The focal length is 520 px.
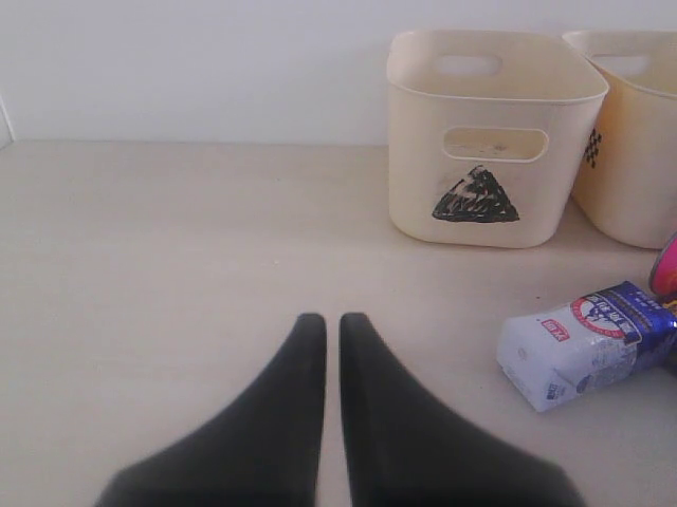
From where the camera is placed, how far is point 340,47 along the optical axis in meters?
0.621

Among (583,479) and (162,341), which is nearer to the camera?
(583,479)

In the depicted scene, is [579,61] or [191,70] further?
[191,70]

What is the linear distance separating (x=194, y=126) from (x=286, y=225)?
25.0cm

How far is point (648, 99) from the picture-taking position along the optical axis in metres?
0.415

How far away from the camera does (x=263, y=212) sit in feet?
1.793

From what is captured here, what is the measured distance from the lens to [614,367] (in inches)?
13.02

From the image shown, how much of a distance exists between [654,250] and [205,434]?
0.528 meters

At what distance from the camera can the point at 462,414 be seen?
13.14 inches

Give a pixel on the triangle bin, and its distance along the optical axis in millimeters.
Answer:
(487,137), 519 millimeters

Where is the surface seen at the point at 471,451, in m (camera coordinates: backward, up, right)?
(-0.062, -0.026, 0.016)

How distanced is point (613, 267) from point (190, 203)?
41.9cm

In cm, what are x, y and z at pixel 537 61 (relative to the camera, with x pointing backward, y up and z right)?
(-56.5, 18.2, 21.7)

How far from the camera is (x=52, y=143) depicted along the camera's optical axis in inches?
27.57

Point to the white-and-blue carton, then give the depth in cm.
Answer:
[581,343], 31.9 cm

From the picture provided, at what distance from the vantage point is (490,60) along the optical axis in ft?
1.990

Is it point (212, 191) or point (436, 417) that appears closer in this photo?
point (436, 417)

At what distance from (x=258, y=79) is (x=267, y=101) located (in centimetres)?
2.9

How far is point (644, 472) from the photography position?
30.1 centimetres
